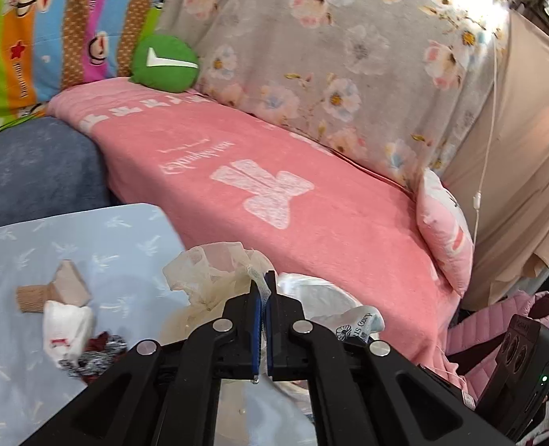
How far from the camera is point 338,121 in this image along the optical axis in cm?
92.5

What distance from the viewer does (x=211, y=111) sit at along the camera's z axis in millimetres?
908

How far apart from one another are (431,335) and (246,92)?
3.753 feet

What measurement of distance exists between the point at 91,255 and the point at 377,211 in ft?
2.51

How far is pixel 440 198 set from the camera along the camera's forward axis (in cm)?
69.5

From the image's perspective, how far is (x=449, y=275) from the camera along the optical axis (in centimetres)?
68.6

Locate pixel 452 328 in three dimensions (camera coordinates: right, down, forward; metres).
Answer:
(0.754, 0.451, 0.765)

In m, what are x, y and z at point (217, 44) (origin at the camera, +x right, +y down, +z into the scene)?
(-0.255, -0.819, 0.891)

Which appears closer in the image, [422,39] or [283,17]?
[422,39]

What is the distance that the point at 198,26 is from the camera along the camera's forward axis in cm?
85.8

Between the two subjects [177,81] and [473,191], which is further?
[177,81]

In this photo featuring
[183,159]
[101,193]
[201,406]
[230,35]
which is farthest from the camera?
[230,35]

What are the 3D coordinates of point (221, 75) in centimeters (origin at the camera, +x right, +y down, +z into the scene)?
(-24.1, -68.5, 98.0)

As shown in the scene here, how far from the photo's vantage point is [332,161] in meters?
0.93

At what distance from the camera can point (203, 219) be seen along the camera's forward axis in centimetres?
50.5

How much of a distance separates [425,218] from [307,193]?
0.36 m

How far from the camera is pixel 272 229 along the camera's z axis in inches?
19.61

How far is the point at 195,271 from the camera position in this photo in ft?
0.55

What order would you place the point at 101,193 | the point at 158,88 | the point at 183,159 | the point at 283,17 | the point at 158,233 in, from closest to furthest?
the point at 158,233 → the point at 183,159 → the point at 101,193 → the point at 283,17 → the point at 158,88

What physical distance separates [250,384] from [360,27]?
1.10 meters

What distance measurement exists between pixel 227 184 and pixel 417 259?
0.56 meters

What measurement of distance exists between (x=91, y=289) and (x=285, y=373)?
0.36 m
